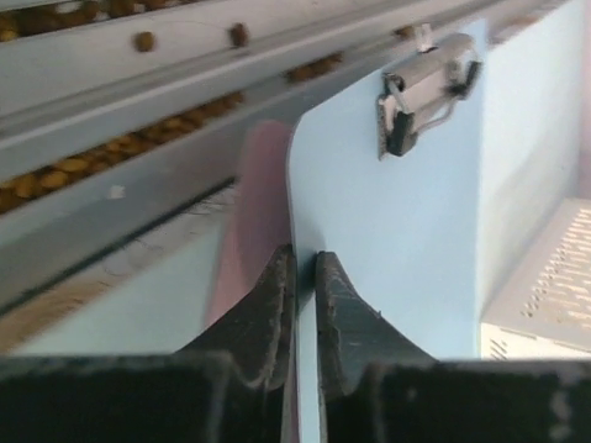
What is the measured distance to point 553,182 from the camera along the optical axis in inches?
19.84

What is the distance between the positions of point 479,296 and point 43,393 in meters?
0.372

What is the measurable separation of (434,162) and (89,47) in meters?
0.148

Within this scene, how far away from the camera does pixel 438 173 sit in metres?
0.242

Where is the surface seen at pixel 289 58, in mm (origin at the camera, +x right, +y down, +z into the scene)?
(-2, -68, 218)

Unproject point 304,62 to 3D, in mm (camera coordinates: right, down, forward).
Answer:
(4, -69, 227)

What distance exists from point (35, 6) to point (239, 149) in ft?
0.263

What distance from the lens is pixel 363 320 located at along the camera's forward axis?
0.305ft

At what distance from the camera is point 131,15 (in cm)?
18.7

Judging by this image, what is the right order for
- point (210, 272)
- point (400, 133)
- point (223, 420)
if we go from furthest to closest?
point (400, 133)
point (210, 272)
point (223, 420)

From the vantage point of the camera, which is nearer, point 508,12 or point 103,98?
point 103,98

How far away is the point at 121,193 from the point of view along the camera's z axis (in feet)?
0.533

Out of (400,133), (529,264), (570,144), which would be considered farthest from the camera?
(570,144)

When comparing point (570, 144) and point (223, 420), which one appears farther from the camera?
point (570, 144)

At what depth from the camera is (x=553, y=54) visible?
1.489 feet

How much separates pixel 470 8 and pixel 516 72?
6.5 cm

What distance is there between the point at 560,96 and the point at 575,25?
3.12 inches

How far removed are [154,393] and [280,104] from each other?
187 mm

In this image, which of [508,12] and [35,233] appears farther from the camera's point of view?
[508,12]

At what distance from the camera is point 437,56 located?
0.200 meters

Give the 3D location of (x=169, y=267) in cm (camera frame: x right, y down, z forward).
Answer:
(-3.6, 1.3, 15.6)

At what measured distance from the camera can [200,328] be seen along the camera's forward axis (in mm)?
166

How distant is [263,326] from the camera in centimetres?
9.1
